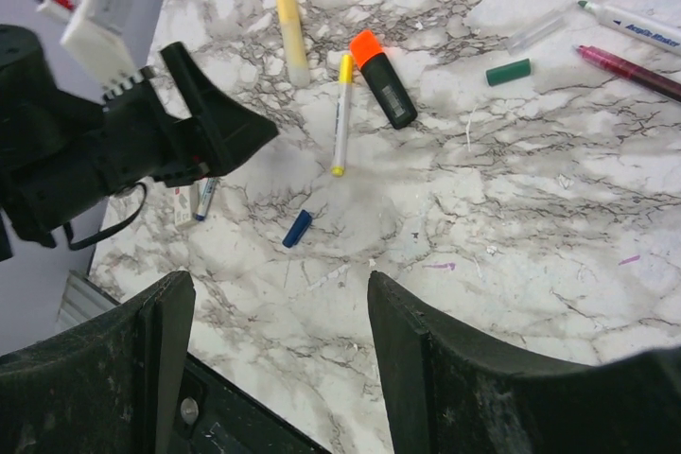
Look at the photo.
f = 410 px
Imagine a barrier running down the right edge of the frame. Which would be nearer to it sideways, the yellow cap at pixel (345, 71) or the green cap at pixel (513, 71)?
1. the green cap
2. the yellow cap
1
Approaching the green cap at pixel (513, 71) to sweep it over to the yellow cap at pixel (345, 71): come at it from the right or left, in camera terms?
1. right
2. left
1
